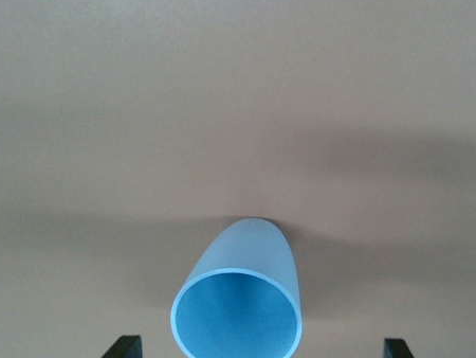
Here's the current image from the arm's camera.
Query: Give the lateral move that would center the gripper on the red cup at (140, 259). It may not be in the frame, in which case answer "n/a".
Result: n/a
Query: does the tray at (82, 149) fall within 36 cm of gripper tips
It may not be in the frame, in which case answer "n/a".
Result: n/a
